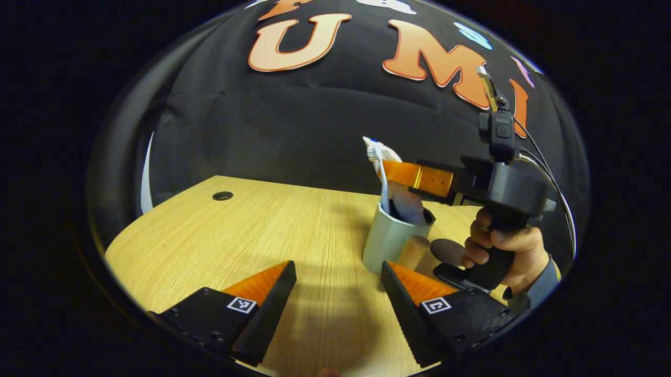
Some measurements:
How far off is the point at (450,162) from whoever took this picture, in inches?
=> Somewhere near 16.2 inches.
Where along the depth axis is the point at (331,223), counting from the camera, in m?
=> I'd estimate 0.359 meters.
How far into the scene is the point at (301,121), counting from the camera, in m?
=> I'd say 0.390 meters.
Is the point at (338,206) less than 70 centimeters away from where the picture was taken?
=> Yes
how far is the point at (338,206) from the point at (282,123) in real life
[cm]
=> 29.2 centimeters or so.
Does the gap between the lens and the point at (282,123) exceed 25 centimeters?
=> Yes
